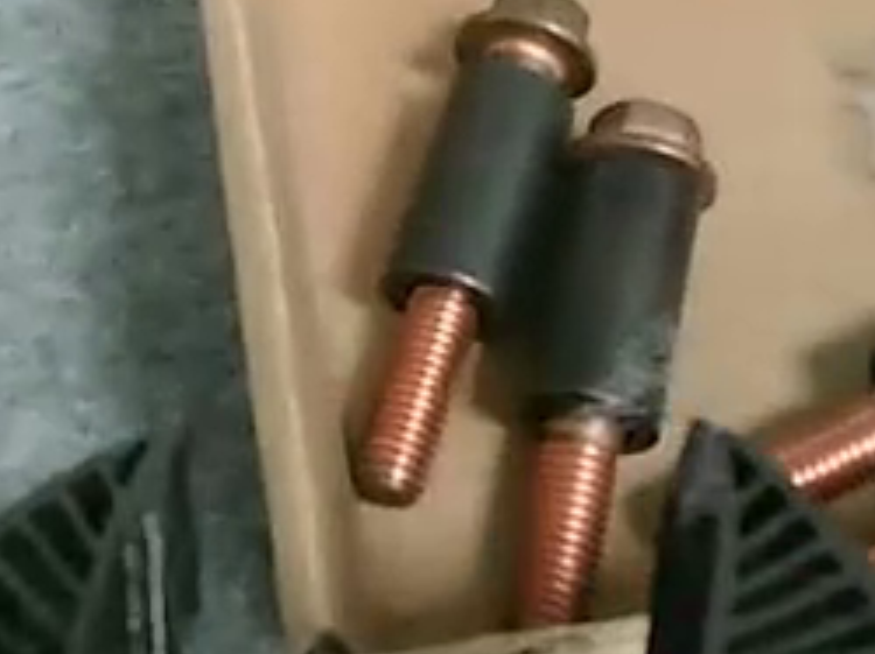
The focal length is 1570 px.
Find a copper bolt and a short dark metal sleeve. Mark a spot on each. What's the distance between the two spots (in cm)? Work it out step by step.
Copper bolt: at (439, 316), depth ≈ 19.9 cm
Short dark metal sleeve: at (495, 155), depth ≈ 20.8 cm
Offset across the image ≈ 2.2 cm
Depth offset = 20.8 − 19.9 = 0.9 cm
Distance = √(offset across the image² + depth offset²) = √(2.2² + 0.9²) = 2.4 cm
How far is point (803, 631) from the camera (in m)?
0.101
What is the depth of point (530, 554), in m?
0.187
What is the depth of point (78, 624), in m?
0.105
